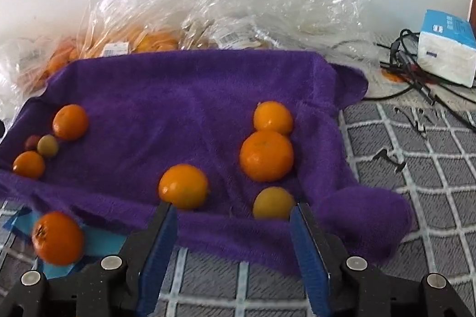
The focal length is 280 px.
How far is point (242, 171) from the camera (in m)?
0.22
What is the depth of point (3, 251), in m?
0.18
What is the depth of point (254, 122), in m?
0.24
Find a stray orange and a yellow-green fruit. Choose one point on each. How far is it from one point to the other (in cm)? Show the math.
Stray orange: pixel (183, 184), depth ≈ 18.6 cm
Yellow-green fruit: pixel (274, 202), depth ≈ 17.4 cm
Offset in the image plane ≈ 6.0 cm
Depth offset = 18.6 - 17.4 = 1.2 cm
Distance = √(offset in the image plane² + depth offset²) = √(6.0² + 1.2²) = 6.1 cm
